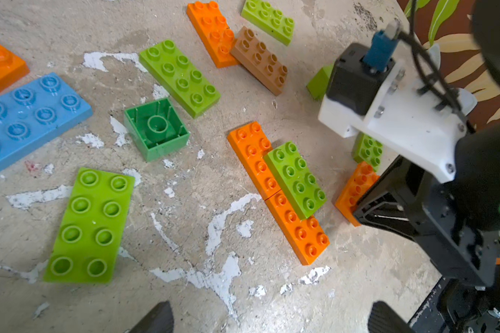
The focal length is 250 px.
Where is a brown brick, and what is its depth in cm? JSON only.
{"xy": [249, 50], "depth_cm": 24.0}
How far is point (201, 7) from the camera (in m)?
0.239
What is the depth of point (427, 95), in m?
0.144
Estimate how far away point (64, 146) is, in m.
0.162
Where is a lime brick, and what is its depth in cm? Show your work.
Location: (295, 178)
Edges: (277, 147), (315, 211)
Size in pixels = √((315 − 277)² + (211 − 147)²) = 74 px
Actual size ≈ 6.2 cm
Depth = focal length × actual size / size in pixels = 250 × 6.2 / 74 = 20.9 cm
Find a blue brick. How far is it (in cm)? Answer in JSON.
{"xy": [4, 128], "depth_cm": 14.2}
